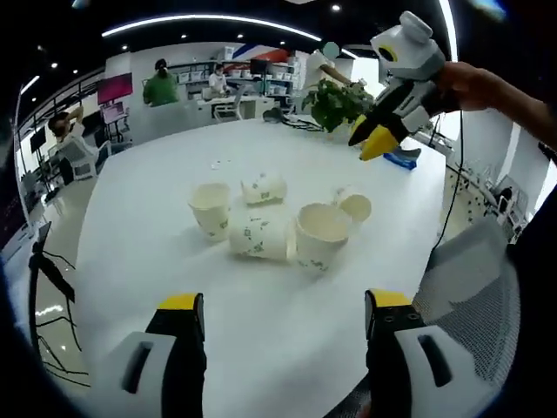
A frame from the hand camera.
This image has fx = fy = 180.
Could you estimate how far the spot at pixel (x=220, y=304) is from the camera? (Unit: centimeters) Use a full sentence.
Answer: In this image, the depth of the spot at pixel (x=220, y=304) is roughly 21.7 cm.
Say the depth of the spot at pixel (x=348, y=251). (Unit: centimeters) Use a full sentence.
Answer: In camera coordinates, the spot at pixel (x=348, y=251) has a depth of 31.1 cm.
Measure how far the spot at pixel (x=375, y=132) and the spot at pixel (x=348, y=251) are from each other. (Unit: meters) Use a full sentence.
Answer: A string stretched from the spot at pixel (x=375, y=132) to the spot at pixel (x=348, y=251) would measure 0.214 m.
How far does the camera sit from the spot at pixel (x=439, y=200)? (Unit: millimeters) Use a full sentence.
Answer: The spot at pixel (x=439, y=200) is at a depth of 501 mm.
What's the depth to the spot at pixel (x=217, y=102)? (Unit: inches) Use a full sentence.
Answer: The camera is separated from the spot at pixel (x=217, y=102) by 90.7 in.
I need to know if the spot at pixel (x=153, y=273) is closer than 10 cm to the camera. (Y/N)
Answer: N.
